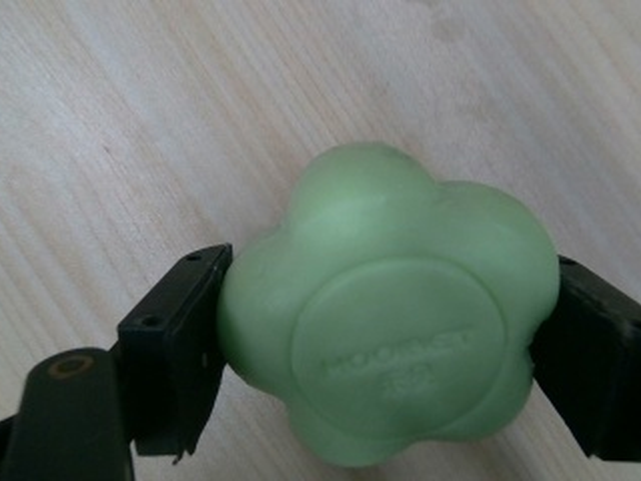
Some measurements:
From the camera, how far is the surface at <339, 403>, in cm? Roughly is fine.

7

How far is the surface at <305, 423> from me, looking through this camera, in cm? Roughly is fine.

8

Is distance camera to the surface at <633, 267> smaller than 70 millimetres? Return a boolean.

False

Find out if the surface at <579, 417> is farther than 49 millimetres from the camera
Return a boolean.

True

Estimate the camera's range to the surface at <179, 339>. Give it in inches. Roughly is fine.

3

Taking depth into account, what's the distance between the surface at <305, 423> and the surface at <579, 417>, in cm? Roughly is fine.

5

